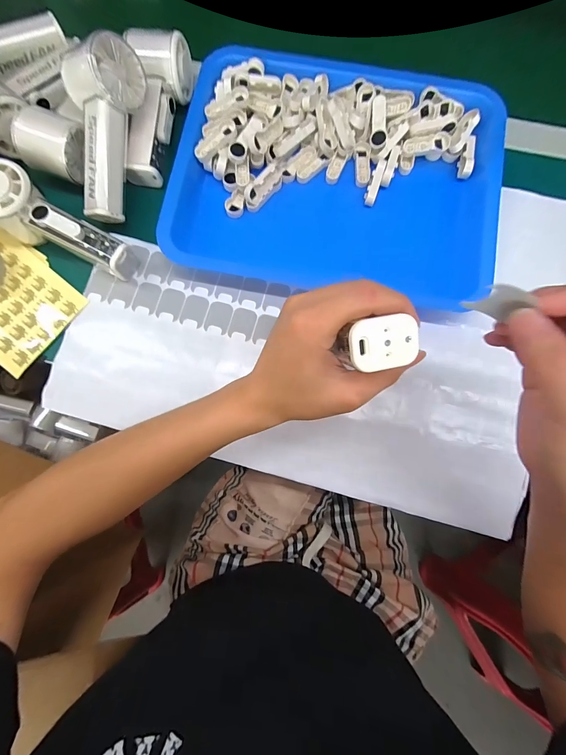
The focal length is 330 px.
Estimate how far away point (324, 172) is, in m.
0.332
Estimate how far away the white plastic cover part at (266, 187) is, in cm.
35.1
